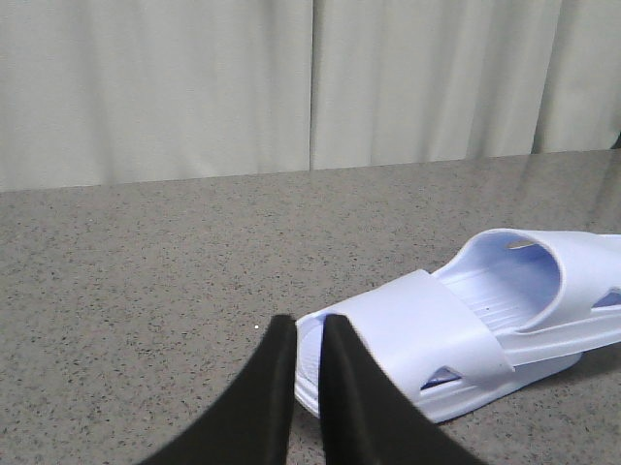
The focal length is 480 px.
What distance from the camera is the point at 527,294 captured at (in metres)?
0.346

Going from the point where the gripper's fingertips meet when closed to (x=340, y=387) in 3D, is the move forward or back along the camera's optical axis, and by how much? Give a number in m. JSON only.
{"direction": "back", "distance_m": 0.034}

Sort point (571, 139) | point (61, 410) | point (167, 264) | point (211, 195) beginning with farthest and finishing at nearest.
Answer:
point (571, 139) > point (211, 195) > point (167, 264) > point (61, 410)

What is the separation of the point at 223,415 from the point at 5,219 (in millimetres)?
499

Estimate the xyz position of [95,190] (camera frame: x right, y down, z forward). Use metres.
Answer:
(-0.246, -0.026, 0.549)

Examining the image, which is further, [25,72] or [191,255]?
[25,72]

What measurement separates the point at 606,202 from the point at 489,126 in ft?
0.671

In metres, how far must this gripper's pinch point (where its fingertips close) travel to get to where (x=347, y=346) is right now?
0.024

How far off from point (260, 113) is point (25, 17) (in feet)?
0.848

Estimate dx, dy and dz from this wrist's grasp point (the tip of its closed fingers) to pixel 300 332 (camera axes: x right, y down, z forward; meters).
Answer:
(-0.007, 0.045, 0.198)

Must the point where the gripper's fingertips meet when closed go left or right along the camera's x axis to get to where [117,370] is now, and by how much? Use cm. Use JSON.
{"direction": "left", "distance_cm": 12.7}

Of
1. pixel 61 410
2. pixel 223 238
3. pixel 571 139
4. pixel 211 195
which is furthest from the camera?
pixel 571 139

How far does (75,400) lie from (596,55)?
2.759ft

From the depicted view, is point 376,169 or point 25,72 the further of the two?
point 376,169

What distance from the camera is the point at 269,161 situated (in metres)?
0.632

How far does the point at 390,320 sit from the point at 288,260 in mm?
169

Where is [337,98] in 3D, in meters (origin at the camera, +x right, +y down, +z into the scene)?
(0.034, -0.150, 0.622)

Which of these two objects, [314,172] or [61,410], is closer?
[61,410]

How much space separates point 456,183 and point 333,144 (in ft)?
0.582

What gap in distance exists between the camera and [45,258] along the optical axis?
425 millimetres

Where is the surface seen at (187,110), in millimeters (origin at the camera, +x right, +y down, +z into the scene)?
(-146, -121, 567)

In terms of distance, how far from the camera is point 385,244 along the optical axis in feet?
1.617

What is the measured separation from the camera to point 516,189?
0.654m

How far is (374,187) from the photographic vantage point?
24.47 inches

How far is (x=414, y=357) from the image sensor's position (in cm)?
27.6

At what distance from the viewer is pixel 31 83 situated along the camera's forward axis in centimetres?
49.3

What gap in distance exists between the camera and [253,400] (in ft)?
0.249
